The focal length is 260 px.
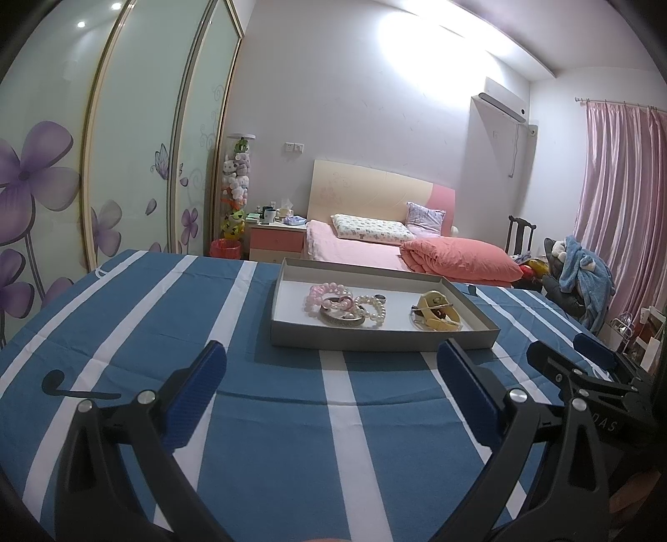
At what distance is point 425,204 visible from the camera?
2362mm

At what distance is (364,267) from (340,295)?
91 mm

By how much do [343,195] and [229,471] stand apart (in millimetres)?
2270

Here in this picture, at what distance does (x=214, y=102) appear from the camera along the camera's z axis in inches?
61.60

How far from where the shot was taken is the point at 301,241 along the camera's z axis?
2046 mm

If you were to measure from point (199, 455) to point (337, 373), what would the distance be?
0.163 meters

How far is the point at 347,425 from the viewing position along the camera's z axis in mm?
195

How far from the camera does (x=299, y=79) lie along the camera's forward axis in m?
1.831

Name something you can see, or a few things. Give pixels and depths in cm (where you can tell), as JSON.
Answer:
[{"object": "silver bangle", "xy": [342, 320]}, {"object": "shallow grey tray", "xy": [375, 340], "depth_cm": 29.0}, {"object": "blue-and-white striped cloth", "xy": [284, 438], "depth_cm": 17.2}, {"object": "pink bead bracelet", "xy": [323, 292]}, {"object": "pearl bracelet", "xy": [373, 309]}]

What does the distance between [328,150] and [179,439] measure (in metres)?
2.375

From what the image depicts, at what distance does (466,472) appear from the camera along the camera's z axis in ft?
0.477

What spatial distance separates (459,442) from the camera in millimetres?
177

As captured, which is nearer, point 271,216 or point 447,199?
point 271,216

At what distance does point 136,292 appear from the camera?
1.026ft

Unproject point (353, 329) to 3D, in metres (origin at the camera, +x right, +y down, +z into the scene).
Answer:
(0.023, 0.064, 0.281)

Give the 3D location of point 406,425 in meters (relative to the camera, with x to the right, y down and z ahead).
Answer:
(0.068, 0.141, 0.199)

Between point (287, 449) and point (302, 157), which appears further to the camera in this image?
point (302, 157)

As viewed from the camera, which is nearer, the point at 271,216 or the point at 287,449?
the point at 287,449
